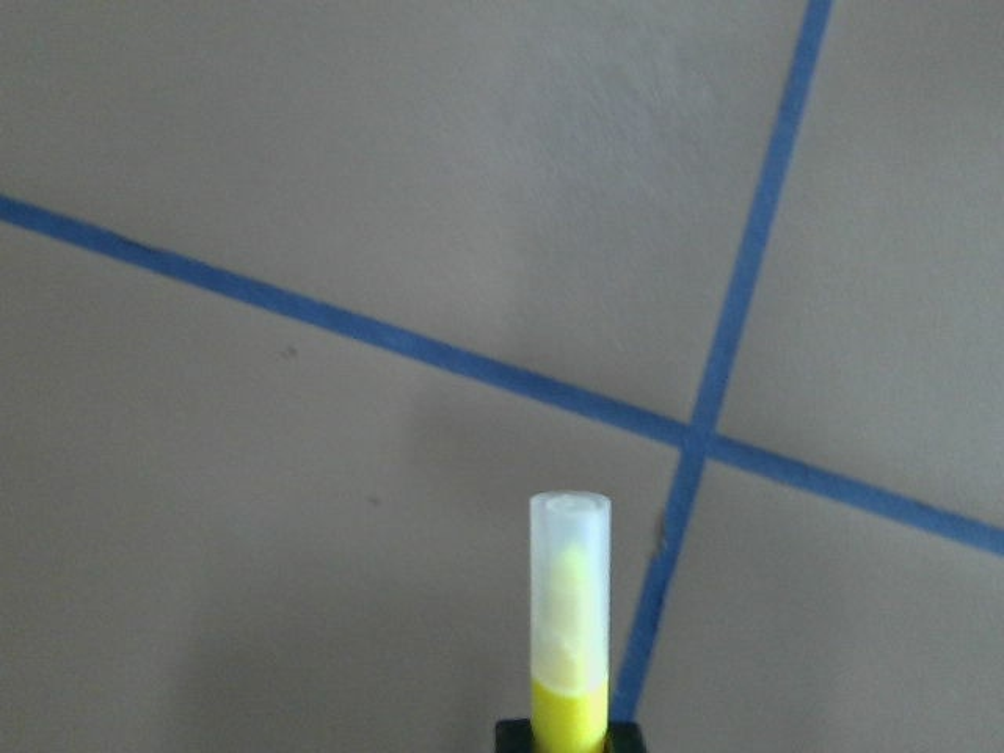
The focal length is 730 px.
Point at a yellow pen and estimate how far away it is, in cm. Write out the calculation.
Pixel: (570, 521)
Edges: (531, 622), (607, 622)
Apparent span = 607 - 531 = 76 px
Real span ≈ 1.6 cm
Distance = focal length * real span / apparent span = 730 * 1.6 / 76 = 15.4 cm
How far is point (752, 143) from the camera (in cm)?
32.2
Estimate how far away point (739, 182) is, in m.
0.319
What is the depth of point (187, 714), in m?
0.280
